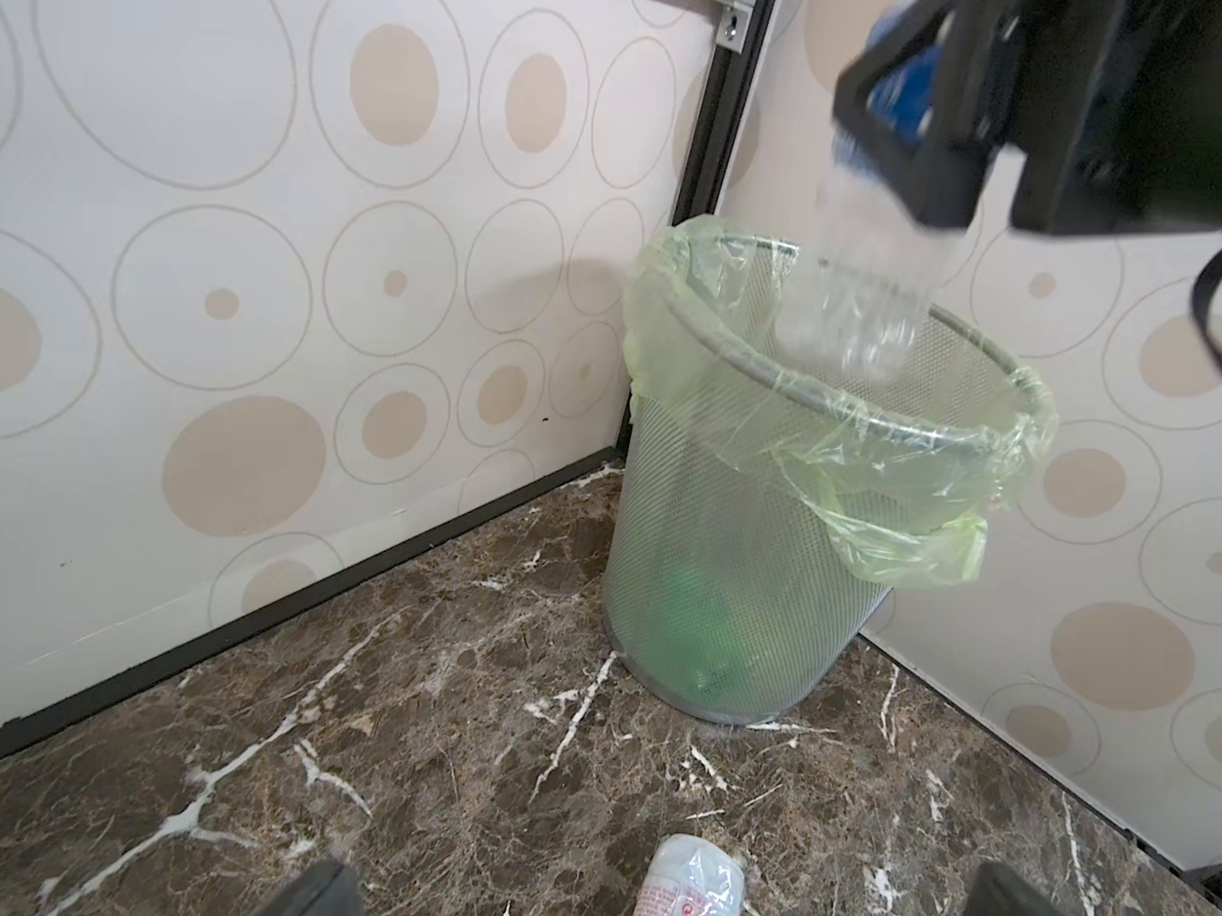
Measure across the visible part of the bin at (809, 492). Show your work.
Real size ≈ 23.0 cm
Edge pixels: (632, 432), (970, 579)
Size in pixels = √((970 - 632)² + (579 - 432)²) = 369 px
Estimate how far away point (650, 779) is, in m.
0.449
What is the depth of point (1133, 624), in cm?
53.8
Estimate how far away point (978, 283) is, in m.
0.514
